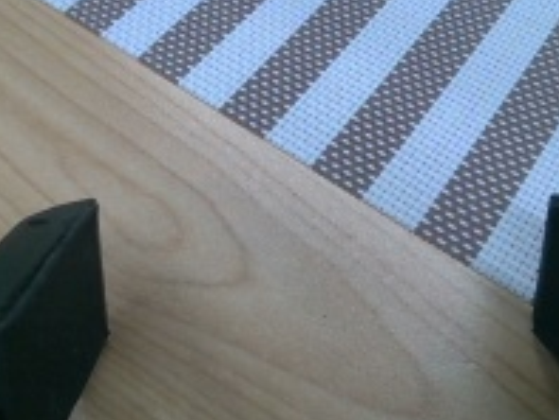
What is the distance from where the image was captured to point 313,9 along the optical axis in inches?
5.43

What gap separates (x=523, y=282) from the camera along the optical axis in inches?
4.26

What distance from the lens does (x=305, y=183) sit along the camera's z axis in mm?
117

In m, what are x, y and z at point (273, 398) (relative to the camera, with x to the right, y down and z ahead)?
(-0.001, 0.030, 0.099)

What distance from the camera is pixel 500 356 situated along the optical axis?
0.10 m

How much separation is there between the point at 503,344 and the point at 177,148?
0.226 feet

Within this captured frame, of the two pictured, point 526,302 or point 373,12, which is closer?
point 526,302

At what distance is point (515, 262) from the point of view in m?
0.11

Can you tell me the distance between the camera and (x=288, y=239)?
112 millimetres

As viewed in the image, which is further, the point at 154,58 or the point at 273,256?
the point at 154,58

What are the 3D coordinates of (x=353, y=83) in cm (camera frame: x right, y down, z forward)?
(1.5, -2.6, 12.8)

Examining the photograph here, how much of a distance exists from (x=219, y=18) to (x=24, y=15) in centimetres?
4.4

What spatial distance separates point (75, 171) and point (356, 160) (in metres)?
0.05

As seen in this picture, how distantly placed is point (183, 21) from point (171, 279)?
6.1 cm

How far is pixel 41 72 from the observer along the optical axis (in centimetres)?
12.9

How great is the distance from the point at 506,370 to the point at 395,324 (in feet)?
0.06

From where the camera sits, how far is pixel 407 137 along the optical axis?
0.12 m

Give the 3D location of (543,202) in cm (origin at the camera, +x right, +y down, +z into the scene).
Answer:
(4.9, -0.1, 11.6)

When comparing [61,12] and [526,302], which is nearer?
[526,302]

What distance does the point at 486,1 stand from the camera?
0.457 ft

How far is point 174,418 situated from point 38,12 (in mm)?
95
